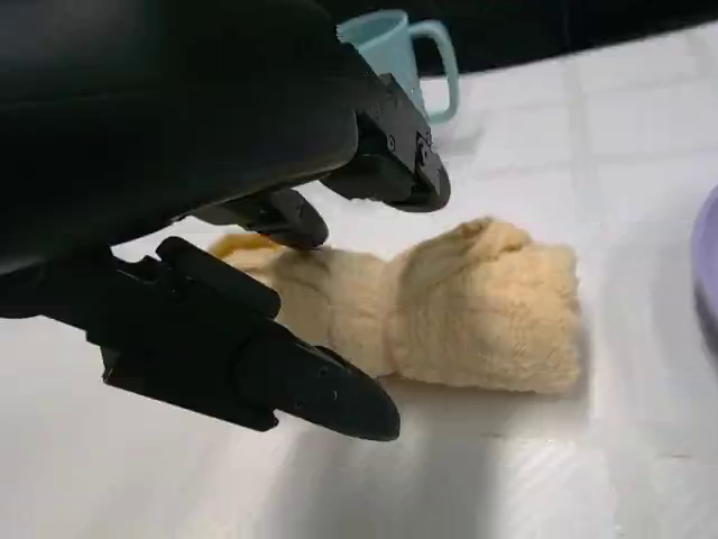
> Which is farther from the spot the photo was taken from, the point at <540, 65> or the point at <159, 473>?
The point at <540, 65>.
> Say which is nearer to the lens: the point at <695, 297> or the point at <555, 108>.
The point at <695, 297>.
> Compare the depth of the point at <515, 99> and the point at <601, 279>. Which is farther?
The point at <515, 99>.
